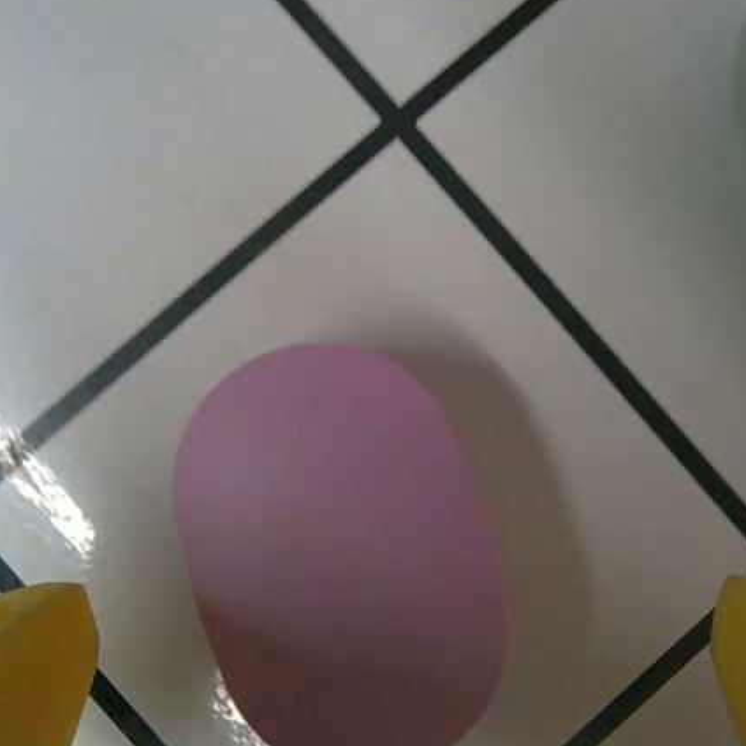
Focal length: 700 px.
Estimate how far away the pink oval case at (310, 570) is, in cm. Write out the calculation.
Actual size ≈ 4.2 cm
Endpoints: (197, 608), (484, 512)
Size in the image = √((484 − 197)² + (608 − 512)²) = 303 px
Depth = focal length × actual size / size in the image = 700 × 4.2 / 303 = 9.7 cm
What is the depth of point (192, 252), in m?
0.12
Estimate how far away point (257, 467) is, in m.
0.10
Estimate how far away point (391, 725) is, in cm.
9.5
